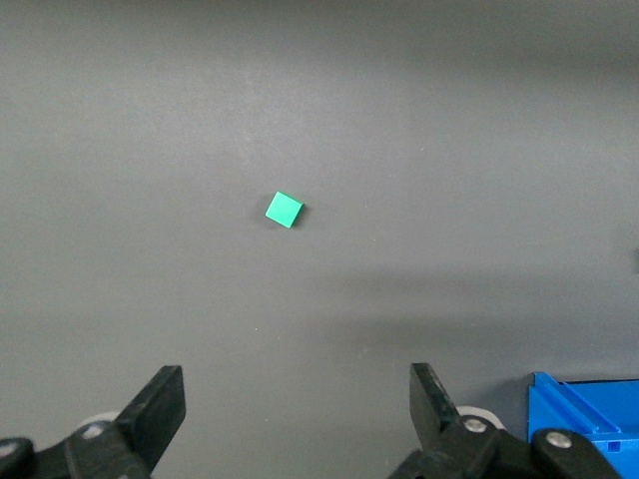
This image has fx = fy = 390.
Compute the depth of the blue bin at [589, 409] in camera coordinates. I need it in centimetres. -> The blue bin at [589, 409] sits about 47.1 cm away.
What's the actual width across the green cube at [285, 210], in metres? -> The green cube at [285, 210]: about 0.039 m.
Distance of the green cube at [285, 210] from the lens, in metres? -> 0.504 m or so.
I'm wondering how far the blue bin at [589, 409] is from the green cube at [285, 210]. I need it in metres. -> It comes to 0.452 m.
